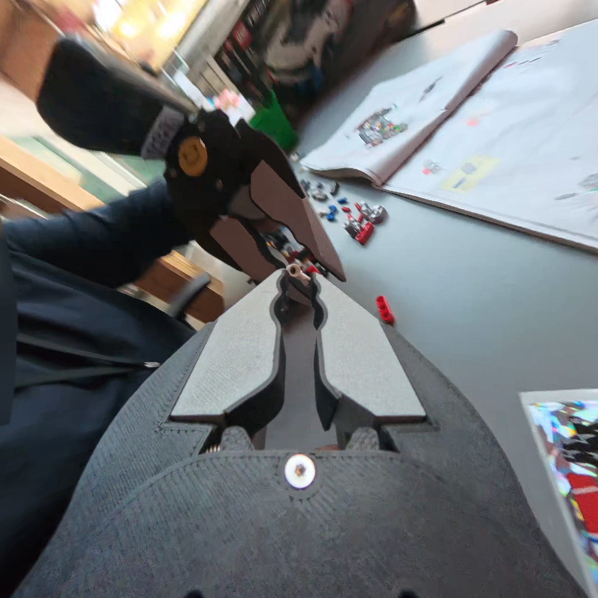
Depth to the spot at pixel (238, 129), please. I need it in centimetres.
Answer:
Approx. 17.7 centimetres.
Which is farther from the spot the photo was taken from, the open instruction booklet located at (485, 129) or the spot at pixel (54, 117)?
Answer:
The open instruction booklet located at (485, 129).
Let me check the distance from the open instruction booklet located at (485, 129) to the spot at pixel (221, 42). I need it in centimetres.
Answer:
Approx. 78.3 centimetres.
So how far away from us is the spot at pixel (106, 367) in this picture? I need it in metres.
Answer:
Approx. 0.305 metres.
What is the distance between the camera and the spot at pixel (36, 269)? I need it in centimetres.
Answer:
Approx. 33.1 centimetres.
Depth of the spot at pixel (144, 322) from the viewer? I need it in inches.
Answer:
Approx. 15.5 inches.
